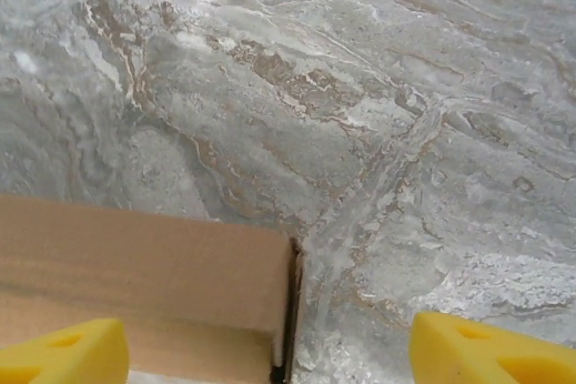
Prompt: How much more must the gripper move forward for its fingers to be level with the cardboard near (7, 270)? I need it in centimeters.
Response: 5.3 cm

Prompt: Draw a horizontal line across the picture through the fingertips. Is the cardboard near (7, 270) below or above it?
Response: above

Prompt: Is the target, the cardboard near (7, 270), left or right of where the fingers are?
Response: left

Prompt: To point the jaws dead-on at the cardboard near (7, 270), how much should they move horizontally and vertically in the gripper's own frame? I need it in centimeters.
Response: left by 9.1 cm and down by 2.4 cm

